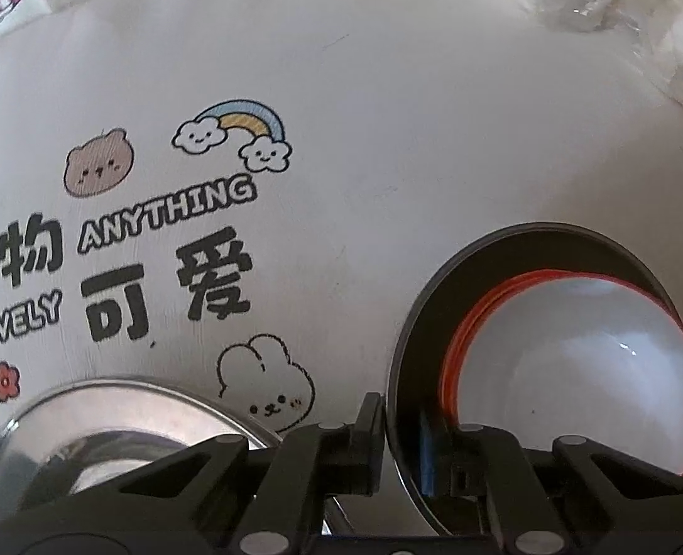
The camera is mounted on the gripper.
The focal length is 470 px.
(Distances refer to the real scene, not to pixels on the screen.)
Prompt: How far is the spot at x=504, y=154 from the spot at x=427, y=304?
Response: 5 inches.

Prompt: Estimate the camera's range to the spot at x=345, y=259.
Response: 8 inches.

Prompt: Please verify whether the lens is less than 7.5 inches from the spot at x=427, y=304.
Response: Yes.

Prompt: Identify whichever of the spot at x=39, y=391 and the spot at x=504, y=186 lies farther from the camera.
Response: The spot at x=504, y=186.

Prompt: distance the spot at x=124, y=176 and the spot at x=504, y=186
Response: 7 inches.

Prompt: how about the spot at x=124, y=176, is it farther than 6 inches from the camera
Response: Yes.

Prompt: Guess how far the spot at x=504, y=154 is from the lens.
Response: 9 inches.

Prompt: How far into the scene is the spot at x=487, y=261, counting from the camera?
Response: 6 inches.

